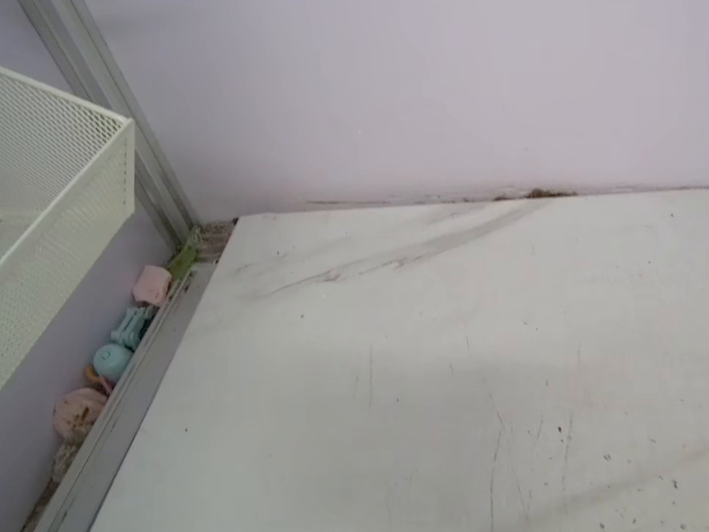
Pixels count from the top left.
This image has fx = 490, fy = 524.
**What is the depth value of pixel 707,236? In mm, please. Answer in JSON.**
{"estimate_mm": 359}

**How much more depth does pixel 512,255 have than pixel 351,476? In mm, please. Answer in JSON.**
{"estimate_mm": 93}

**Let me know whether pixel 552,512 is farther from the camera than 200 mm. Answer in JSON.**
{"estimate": true}

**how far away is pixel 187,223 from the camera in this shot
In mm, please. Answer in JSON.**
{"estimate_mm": 574}

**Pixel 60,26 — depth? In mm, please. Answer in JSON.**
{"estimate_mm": 415}

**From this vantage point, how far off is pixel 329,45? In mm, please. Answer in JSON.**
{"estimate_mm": 423}

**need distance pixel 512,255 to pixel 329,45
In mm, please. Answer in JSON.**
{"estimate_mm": 221}

